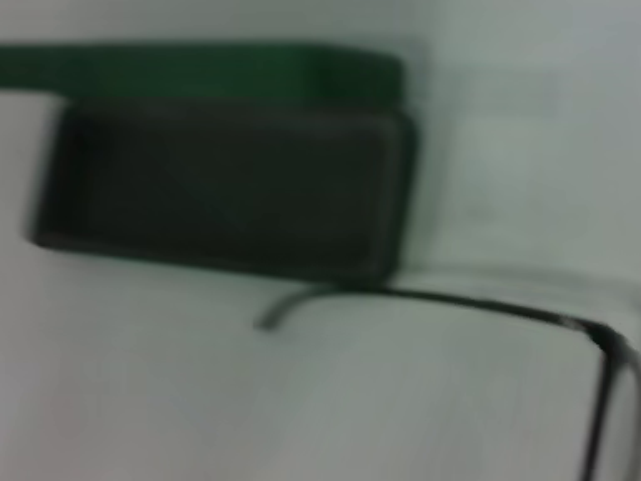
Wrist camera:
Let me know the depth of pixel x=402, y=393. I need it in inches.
13.9 inches
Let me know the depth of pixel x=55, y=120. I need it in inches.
17.3 inches
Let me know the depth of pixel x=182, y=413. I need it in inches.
15.4 inches
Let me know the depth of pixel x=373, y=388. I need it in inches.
14.1 inches
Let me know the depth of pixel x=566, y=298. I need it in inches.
13.1 inches
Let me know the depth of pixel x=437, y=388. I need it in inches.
13.7 inches
